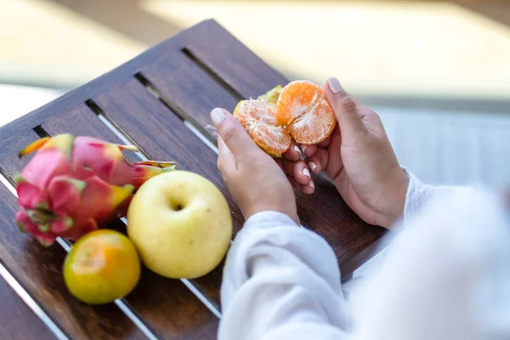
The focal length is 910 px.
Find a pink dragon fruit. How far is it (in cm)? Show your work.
Location: (77, 186)
Endpoints: (18, 203), (174, 162)
Size in pixels = √((174 − 18)² + (203 − 162)²) = 161 px
True size ≈ 13.2 cm
Depth = focal length × true size / size in pixels = 910 × 13.2 / 161 = 74.6 cm
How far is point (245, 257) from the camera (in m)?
0.738
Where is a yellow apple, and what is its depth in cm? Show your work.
Location: (179, 224)
Endpoints: (155, 176), (204, 274)
Size in pixels = √((204 − 155)² + (274 − 176)²) = 110 px
True size ≈ 9.0 cm
Depth = focal length × true size / size in pixels = 910 × 9.0 / 110 = 74.5 cm
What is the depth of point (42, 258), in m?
0.780
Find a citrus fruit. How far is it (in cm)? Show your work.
Location: (101, 267)
Endpoints: (67, 288), (133, 246)
Size in pixels = √((133 − 67)² + (288 − 246)²) = 78 px
True size ≈ 6.3 cm
Depth = focal length × true size / size in pixels = 910 × 6.3 / 78 = 73.5 cm
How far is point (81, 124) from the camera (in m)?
0.873
